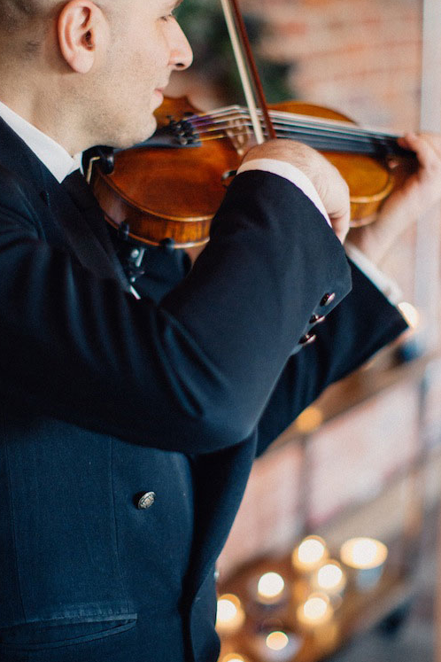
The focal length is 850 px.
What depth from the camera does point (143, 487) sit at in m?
0.95

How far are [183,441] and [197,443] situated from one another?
1cm

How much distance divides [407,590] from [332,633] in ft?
1.27

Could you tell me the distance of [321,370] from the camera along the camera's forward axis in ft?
3.91

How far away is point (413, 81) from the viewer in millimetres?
3072

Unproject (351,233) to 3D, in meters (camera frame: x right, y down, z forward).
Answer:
(0.19, -0.14, 1.20)

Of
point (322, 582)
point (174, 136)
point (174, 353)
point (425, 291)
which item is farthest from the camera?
point (425, 291)

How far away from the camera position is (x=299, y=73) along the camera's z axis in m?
2.51

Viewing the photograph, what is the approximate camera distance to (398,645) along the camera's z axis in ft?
9.47

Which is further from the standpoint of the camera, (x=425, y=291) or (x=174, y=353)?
(x=425, y=291)

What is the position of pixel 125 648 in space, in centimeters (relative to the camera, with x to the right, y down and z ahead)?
(-11, 36, 98)

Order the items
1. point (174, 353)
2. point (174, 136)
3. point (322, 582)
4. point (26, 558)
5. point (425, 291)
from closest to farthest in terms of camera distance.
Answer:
point (174, 353)
point (26, 558)
point (174, 136)
point (322, 582)
point (425, 291)

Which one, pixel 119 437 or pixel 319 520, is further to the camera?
pixel 319 520

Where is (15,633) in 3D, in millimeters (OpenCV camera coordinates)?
(-217, 319, 909)

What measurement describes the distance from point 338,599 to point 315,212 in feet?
7.04

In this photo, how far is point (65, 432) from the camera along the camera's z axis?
891 mm

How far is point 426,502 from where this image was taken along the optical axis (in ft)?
11.8

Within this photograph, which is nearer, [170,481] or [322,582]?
[170,481]

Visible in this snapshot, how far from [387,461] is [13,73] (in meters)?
2.73

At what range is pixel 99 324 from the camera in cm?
73

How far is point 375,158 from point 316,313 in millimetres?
494

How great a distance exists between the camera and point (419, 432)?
3348 millimetres

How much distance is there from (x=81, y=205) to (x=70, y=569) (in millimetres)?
409
